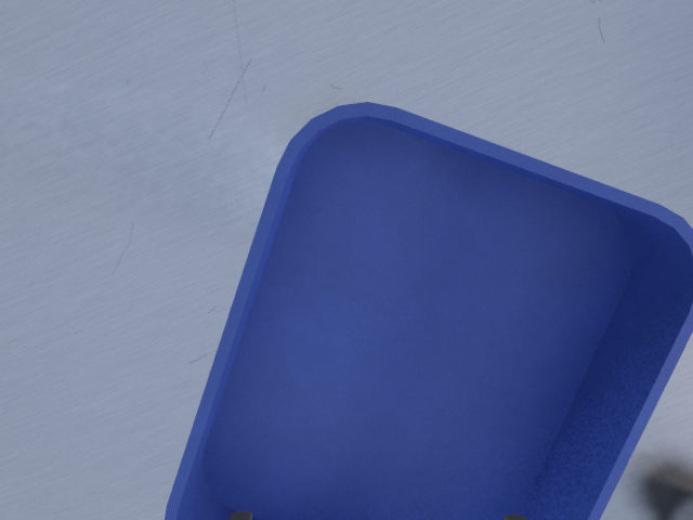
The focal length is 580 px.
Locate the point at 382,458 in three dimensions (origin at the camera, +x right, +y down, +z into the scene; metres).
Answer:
(0.022, 0.120, 0.349)

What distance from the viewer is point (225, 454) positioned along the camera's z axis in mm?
347

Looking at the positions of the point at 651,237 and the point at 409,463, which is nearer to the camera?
the point at 651,237

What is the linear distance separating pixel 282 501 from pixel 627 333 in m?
0.224

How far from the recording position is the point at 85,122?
0.309 meters

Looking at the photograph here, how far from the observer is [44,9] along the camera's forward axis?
0.976 ft

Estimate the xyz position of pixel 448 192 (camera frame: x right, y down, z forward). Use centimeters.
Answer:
(5.6, -3.7, 31.7)

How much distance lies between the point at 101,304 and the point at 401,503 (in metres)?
0.215

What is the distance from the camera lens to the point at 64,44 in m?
0.301

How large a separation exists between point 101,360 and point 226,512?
11.9 centimetres

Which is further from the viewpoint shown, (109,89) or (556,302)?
(556,302)

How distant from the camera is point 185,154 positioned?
0.313 m

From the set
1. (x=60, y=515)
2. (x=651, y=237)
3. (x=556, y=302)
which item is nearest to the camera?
(x=651, y=237)

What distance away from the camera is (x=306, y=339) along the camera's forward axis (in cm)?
33.3

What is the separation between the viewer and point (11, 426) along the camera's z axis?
1.130ft

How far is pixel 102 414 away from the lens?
34.4 centimetres

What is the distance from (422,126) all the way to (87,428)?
0.264 m

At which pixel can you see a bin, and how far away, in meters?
[435,334], 0.333 meters
